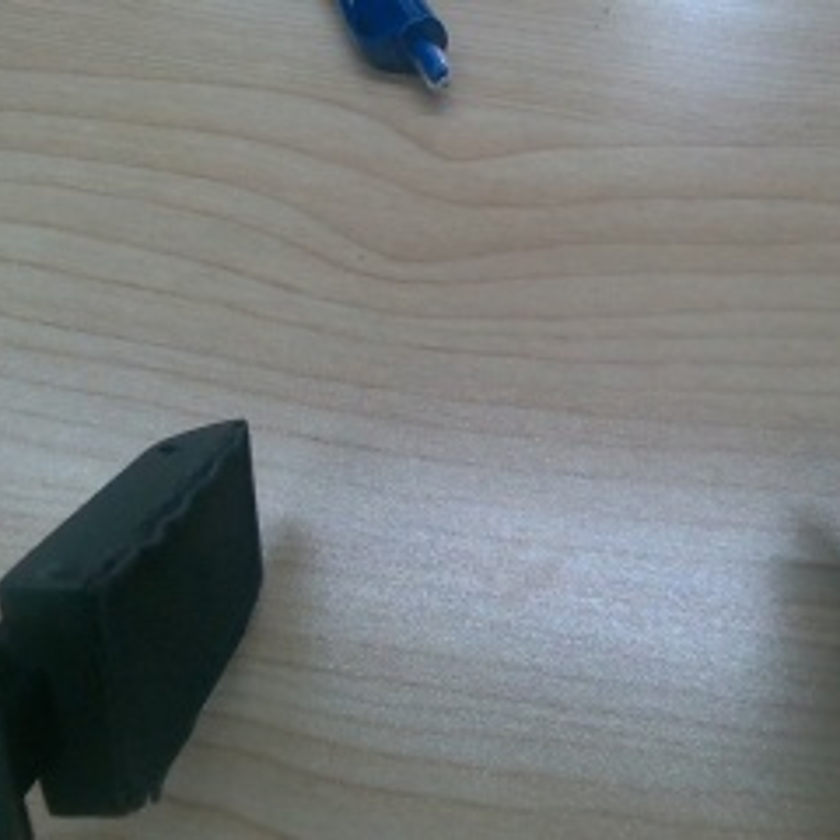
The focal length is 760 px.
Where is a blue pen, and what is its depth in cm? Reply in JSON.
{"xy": [386, 47], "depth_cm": 15.0}
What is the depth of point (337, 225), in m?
0.134
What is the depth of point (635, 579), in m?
0.105
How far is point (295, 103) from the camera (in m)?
0.150
